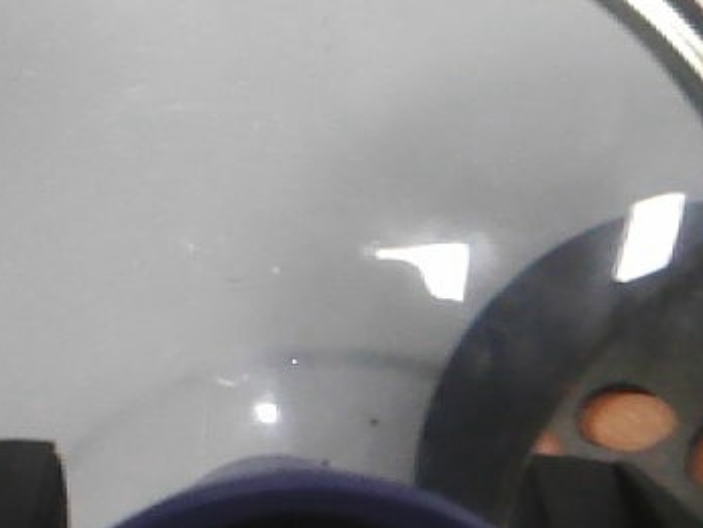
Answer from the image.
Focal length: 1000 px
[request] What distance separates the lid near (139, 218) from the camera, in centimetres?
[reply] 26.7 centimetres, roughly.
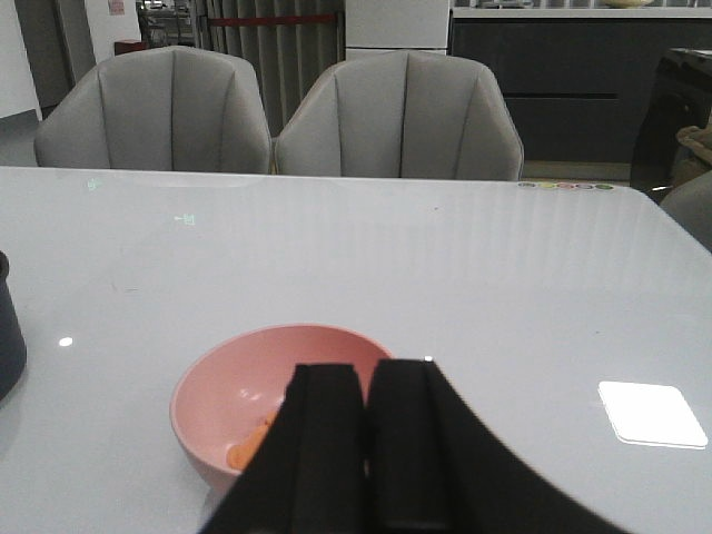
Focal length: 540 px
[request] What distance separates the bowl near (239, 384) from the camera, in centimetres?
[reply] 38.2 centimetres, roughly.
